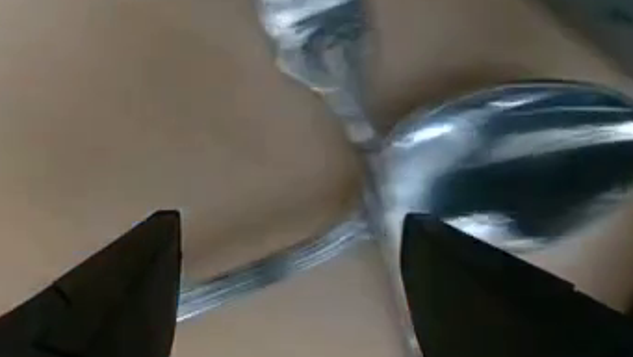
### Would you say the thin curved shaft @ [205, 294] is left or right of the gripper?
Left.

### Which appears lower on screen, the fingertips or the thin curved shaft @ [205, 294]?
The thin curved shaft @ [205, 294].

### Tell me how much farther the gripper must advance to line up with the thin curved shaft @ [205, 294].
1.6 cm.

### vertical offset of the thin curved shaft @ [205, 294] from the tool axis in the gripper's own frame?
Down 2.6 cm.

